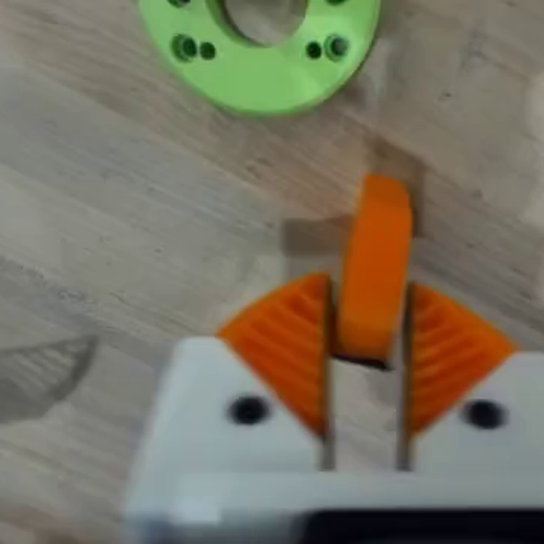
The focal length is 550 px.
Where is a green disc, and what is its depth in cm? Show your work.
Pixel: (265, 80)
Edges: (165, 57), (364, 57)
Span in pixels = 364 - 165 = 199 px
True span ≈ 7.6 cm
Depth = focal length * true span / span in pixels = 550 * 7.6 / 199 = 21.0 cm
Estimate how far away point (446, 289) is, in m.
0.263
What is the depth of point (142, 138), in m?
0.242
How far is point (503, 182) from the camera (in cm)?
24.5
